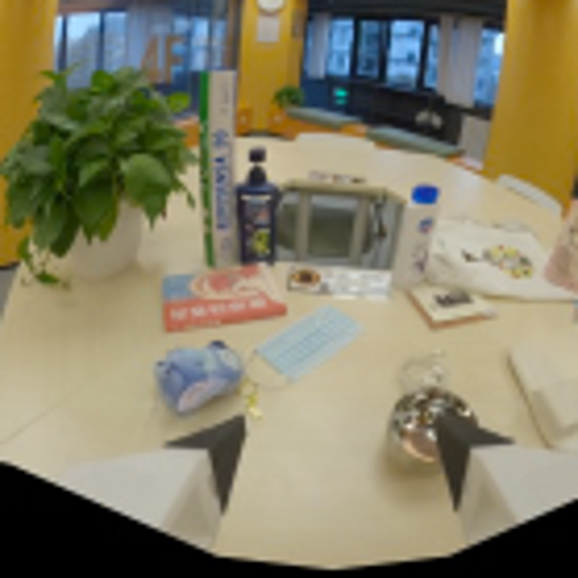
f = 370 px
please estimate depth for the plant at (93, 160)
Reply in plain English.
I'd say 0.47 meters.

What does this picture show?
A light wooden table holds a leafy potted plant, bottles, a face mask, a shiny metallic ball and other items, with gripper fingers reaching in from the bottom and yellow pillars and windows behind.

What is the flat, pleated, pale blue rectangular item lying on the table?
A disposable face mask

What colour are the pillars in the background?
The pillars are yellow.

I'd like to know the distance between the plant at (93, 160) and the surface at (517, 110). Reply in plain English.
That's roughly 2.91 meters.

